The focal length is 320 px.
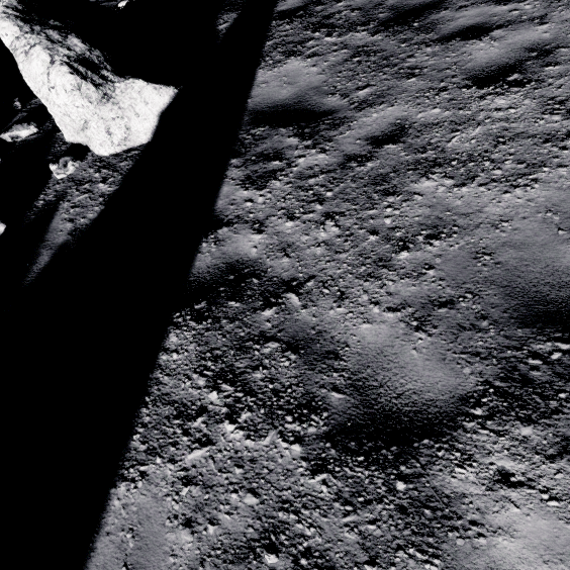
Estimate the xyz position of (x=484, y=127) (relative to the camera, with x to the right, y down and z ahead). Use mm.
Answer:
(2059, -1622, 3402)

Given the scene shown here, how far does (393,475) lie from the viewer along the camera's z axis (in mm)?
2181

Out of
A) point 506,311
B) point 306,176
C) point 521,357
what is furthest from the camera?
point 306,176

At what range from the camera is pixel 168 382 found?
2898mm

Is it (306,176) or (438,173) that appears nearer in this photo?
(438,173)

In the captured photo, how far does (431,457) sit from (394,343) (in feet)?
2.71

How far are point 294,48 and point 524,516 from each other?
21.1ft

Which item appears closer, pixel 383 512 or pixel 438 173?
pixel 383 512

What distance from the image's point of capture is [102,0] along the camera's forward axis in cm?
1085

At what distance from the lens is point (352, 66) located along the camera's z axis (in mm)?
4699

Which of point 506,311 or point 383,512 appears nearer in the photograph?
point 383,512

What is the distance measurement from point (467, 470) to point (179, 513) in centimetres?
205

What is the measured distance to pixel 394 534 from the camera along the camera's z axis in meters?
2.02

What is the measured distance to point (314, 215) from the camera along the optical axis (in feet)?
11.5

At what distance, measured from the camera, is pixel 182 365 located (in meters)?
2.95

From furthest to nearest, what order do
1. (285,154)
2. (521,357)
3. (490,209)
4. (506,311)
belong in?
(285,154) > (490,209) > (506,311) > (521,357)

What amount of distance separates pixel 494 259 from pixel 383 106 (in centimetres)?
242

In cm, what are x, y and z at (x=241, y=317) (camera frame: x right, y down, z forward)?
(-42, 32, 309)

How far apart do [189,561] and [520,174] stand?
13.6 ft

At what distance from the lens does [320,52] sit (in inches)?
202

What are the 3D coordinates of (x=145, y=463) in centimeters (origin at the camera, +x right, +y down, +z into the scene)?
(-114, 146, 259)

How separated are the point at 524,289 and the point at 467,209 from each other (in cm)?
89

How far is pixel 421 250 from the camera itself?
293cm
